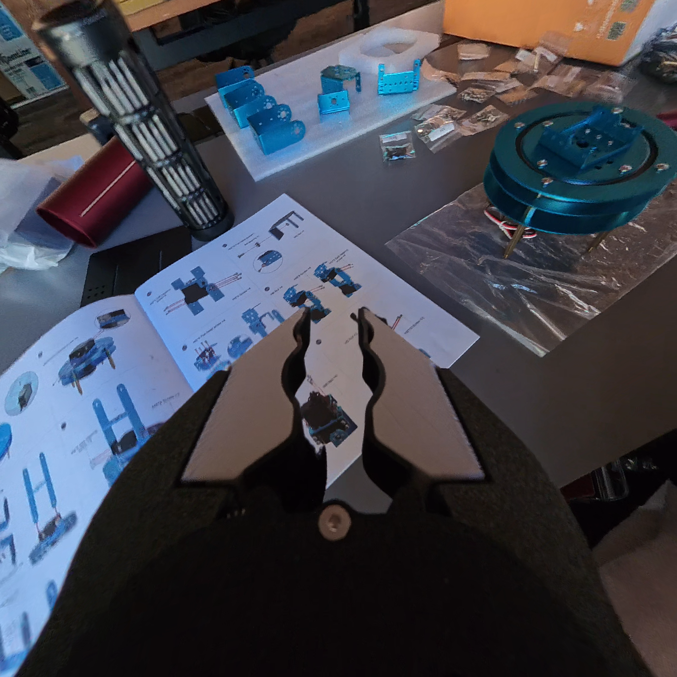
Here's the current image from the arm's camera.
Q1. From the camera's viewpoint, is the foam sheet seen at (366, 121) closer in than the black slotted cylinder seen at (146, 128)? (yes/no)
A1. No.

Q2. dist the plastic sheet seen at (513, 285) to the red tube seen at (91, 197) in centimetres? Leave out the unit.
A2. 46.4

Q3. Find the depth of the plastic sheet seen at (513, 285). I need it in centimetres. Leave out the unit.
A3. 25.2

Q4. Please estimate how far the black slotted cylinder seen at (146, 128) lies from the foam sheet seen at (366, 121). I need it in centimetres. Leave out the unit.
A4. 28.2

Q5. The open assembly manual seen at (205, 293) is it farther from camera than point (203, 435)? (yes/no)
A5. Yes.

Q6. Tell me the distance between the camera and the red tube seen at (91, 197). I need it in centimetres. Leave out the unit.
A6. 33.1

